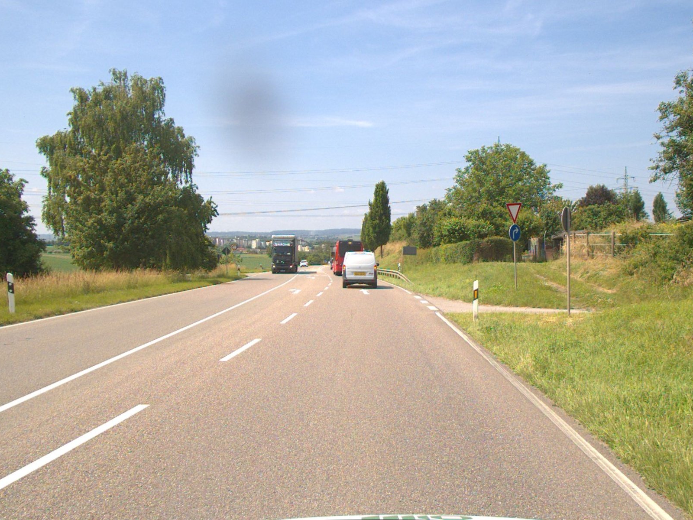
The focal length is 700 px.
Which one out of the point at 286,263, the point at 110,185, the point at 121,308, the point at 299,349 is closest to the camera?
the point at 299,349

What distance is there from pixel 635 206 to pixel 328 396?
68339mm

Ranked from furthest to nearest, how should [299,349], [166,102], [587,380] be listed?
1. [166,102]
2. [299,349]
3. [587,380]

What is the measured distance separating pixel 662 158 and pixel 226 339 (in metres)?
19.0

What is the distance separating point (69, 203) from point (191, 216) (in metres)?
8.78

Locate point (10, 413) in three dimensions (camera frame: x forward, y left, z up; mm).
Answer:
(7219, 3377, -1470)

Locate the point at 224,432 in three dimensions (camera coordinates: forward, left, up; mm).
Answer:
(6293, 1081, -1462)

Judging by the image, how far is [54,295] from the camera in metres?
24.7

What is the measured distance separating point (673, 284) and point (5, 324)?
61.7ft

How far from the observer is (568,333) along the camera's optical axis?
46.1ft

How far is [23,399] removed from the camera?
306 inches

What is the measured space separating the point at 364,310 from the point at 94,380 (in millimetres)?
13317

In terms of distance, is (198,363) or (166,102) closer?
(198,363)

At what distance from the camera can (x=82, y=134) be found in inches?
1967

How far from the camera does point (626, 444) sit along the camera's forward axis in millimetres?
5455

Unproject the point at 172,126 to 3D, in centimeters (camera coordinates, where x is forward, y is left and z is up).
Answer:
(5316, 1304, 954)

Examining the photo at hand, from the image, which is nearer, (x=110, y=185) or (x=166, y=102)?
(x=110, y=185)

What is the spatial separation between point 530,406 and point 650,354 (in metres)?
3.33

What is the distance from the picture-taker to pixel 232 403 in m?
7.52

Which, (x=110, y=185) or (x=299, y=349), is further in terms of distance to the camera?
(x=110, y=185)

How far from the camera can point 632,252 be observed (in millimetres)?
25229

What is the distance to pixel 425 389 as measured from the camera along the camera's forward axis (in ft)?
27.7

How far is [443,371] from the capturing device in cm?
971
